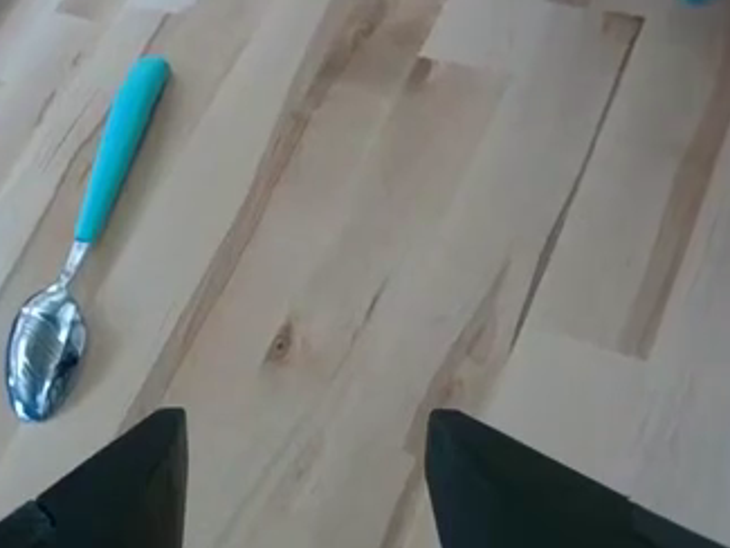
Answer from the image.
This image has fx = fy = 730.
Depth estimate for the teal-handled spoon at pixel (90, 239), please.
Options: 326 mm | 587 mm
326 mm
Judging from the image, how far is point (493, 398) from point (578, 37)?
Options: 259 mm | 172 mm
172 mm
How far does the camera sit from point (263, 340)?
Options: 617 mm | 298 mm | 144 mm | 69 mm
298 mm
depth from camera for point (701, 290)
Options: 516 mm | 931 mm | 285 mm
285 mm
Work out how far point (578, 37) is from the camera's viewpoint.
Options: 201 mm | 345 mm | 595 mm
345 mm
